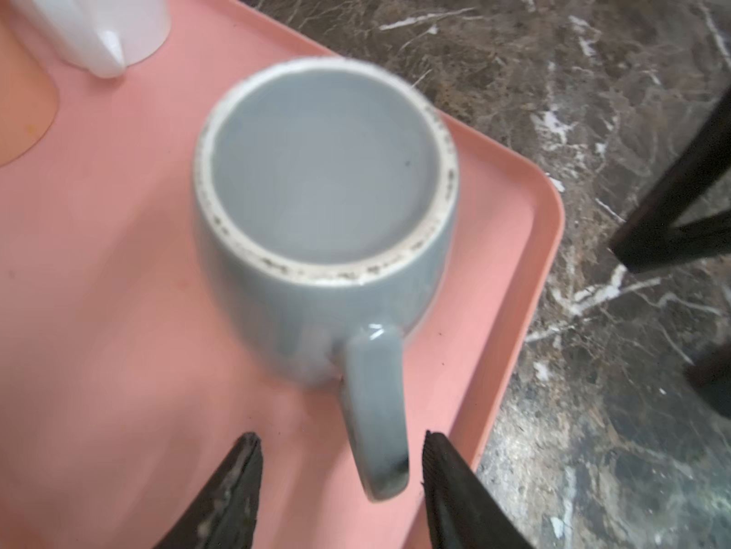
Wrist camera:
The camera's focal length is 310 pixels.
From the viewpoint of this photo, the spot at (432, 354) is 0.156 meters away.
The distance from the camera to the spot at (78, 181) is 0.158 meters.
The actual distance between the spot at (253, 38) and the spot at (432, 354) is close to 0.229 meters.
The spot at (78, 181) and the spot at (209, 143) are 0.156 meters apart.
